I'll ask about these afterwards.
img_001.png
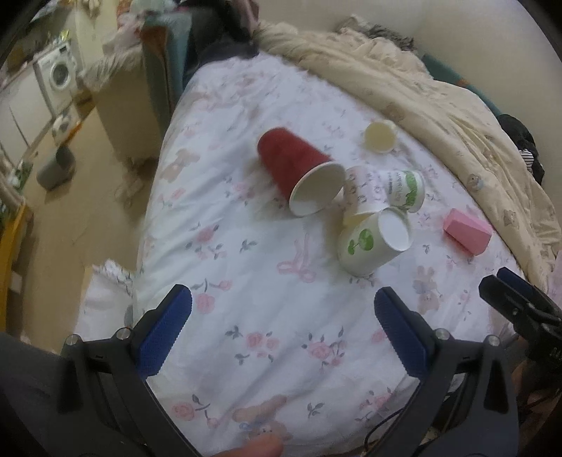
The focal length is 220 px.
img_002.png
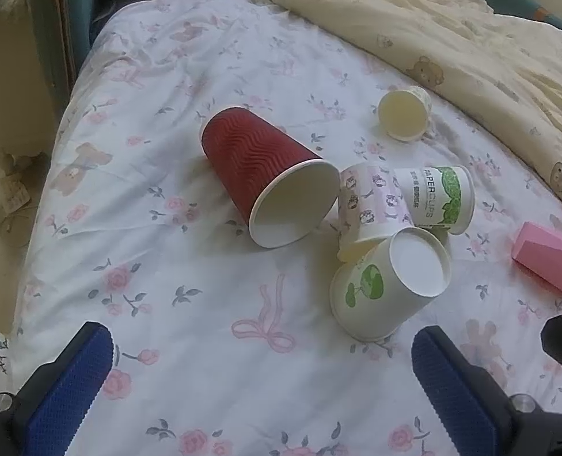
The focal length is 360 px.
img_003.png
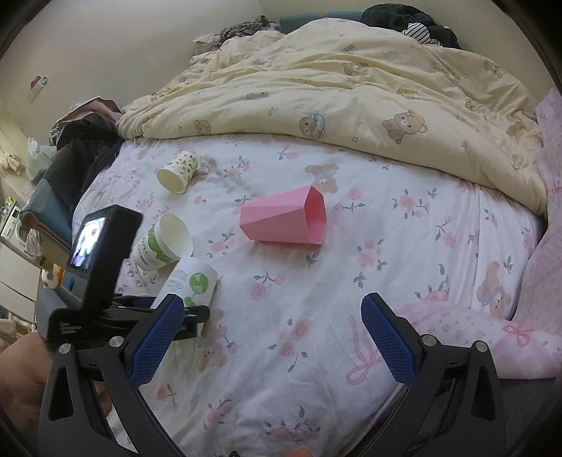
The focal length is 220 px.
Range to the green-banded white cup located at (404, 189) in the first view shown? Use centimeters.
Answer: 28.9 cm from the camera.
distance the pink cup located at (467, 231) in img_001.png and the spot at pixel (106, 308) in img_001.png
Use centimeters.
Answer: The distance is about 87.8 cm.
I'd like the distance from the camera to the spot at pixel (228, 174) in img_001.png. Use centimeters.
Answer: 30.6 cm.
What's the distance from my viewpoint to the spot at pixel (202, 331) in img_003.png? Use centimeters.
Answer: Estimated at 24.5 cm.
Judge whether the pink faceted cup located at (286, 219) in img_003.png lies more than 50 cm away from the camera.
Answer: no
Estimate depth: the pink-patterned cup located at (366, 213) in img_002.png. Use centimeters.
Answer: Roughly 26.8 cm from the viewpoint.
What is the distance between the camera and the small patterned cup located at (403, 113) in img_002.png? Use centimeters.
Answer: The depth is 43.5 cm.
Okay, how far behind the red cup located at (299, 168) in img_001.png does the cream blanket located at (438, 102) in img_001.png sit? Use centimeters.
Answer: Estimated 34.5 cm.
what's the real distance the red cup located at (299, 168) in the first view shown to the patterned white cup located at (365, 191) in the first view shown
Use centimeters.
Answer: That's roughly 8.7 cm.
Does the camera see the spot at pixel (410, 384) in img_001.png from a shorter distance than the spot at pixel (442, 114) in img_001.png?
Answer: yes
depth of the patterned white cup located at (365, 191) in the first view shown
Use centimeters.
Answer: Around 25.2 cm.
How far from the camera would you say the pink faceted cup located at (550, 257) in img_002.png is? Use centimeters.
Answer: Close to 32.2 cm.
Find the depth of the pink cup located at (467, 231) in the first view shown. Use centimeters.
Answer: Estimated at 29.5 cm.
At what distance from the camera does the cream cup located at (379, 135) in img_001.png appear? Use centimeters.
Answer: Roughly 39.8 cm from the viewpoint.
